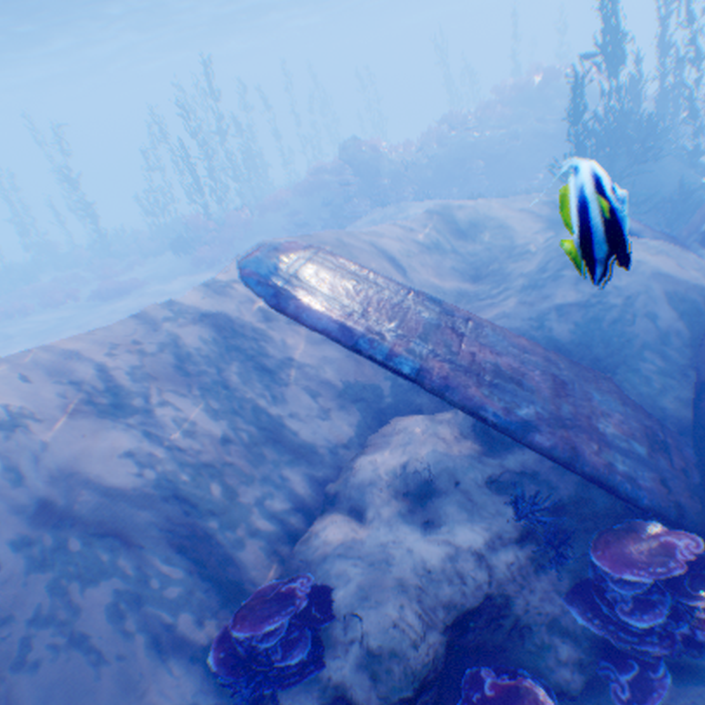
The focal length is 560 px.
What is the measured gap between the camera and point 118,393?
708 cm

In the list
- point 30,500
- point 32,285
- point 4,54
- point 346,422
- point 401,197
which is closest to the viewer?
point 30,500

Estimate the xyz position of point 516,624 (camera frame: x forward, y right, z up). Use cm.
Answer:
(562, 176, -290)

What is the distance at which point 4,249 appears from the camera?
55.7 meters

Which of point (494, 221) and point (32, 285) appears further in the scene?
point (32, 285)

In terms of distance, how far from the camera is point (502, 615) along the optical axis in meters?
5.59

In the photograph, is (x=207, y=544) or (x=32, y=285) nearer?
(x=207, y=544)

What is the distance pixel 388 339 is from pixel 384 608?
108 inches

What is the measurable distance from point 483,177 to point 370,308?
20832mm

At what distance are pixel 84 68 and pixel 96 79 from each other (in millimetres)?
9542

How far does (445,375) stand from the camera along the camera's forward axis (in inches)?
237

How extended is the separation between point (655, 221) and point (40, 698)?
1604 cm

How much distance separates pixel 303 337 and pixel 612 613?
5582 mm

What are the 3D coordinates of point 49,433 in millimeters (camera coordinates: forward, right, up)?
(6412, -3264, -905)

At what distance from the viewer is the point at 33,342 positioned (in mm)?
21563

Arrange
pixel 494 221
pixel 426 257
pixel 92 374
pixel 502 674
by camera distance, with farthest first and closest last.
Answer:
pixel 494 221, pixel 426 257, pixel 92 374, pixel 502 674

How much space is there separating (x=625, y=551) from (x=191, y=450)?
5.06m

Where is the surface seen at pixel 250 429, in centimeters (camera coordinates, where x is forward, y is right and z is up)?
(744, -130, -104)

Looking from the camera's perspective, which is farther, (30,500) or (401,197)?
(401,197)

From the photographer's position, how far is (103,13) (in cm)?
3575

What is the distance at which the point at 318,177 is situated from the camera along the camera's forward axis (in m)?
27.8

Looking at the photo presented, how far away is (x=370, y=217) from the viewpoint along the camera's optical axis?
69.2ft

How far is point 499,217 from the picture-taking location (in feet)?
42.6
